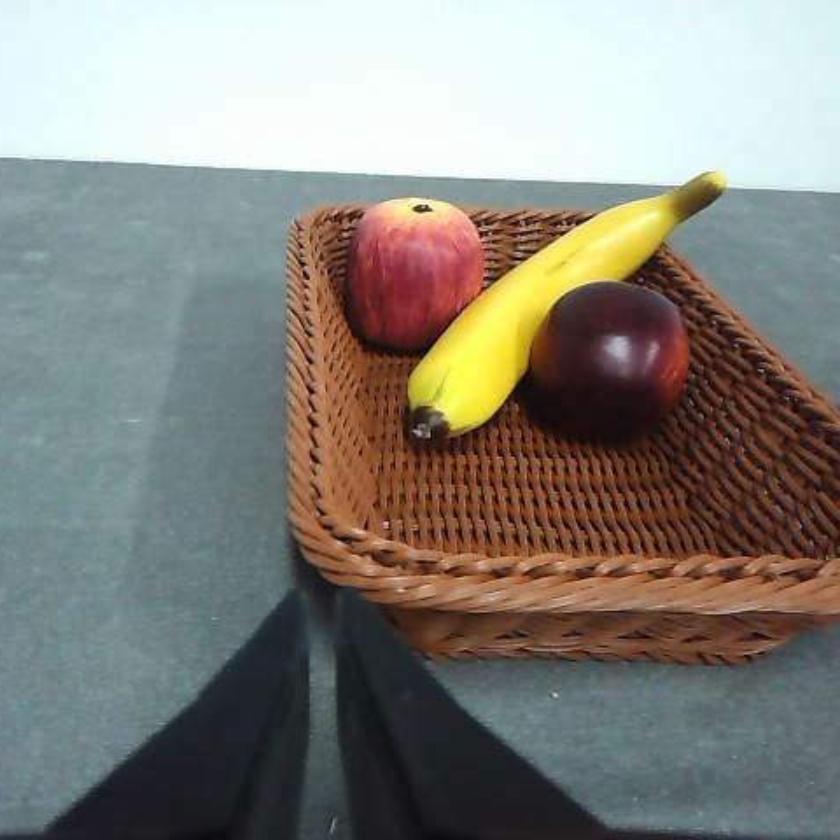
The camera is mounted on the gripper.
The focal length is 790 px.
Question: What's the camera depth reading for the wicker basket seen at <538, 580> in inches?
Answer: 8.1

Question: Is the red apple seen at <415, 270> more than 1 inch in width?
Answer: Yes.

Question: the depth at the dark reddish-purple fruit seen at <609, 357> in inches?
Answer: 12.5

